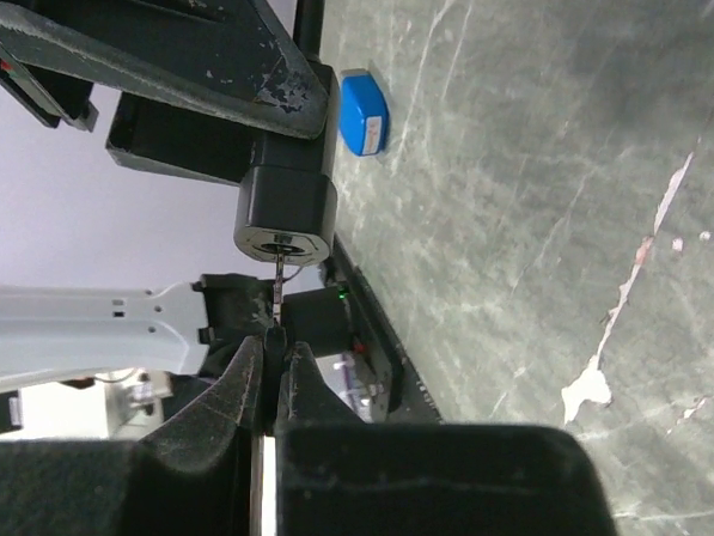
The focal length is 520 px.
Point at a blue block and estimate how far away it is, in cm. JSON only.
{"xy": [361, 108], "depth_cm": 33.9}
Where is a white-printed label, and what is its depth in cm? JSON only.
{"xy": [372, 140], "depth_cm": 34.9}
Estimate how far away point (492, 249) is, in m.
0.244
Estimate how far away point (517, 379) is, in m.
0.242
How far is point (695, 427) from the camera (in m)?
0.151
